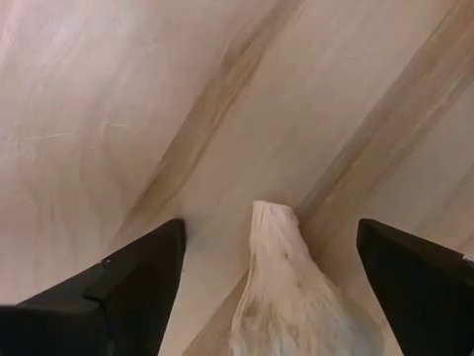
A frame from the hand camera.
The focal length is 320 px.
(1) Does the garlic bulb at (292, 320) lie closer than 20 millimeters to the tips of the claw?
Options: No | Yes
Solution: No
